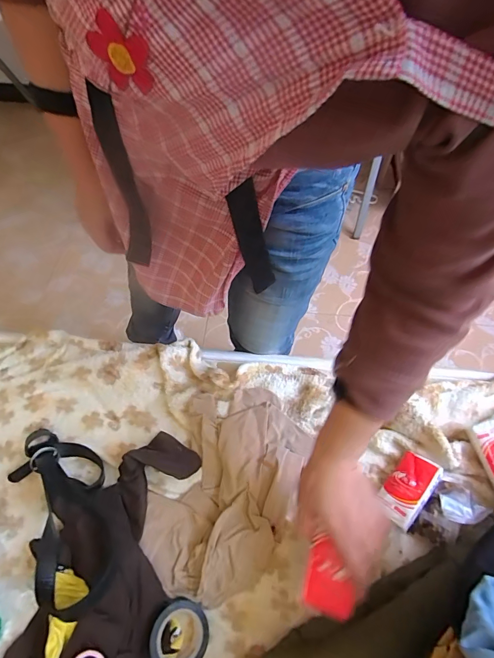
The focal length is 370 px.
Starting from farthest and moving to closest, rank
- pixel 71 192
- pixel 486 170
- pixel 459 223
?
pixel 71 192 → pixel 459 223 → pixel 486 170

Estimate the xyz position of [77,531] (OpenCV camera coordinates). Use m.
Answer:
(-0.219, 0.262, 0.478)

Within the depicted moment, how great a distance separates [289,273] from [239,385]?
0.21 metres

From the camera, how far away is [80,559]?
465 mm

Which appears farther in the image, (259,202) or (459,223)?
(259,202)

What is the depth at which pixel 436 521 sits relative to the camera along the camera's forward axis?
49.5cm

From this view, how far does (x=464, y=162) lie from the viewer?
0.21 m

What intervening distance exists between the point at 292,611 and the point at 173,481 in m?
0.22

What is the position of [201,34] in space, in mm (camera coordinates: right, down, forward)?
(-25, -160, 201)

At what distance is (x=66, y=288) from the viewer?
1323 millimetres

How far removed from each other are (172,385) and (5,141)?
1731 millimetres

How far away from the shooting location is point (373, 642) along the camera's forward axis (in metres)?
0.41

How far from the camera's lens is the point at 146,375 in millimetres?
621

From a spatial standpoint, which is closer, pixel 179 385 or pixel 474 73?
pixel 474 73

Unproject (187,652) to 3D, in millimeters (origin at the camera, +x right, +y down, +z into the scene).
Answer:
(-70, 381, 436)

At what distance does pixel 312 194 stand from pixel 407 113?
222mm

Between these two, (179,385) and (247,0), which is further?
(179,385)

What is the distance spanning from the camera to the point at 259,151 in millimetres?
237

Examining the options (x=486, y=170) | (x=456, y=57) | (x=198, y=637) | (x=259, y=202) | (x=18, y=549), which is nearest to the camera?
(x=456, y=57)

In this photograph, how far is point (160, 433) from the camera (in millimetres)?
558

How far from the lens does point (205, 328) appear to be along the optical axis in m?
1.21

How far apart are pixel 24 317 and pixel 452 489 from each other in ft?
4.29

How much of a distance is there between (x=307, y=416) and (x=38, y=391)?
17.19 inches
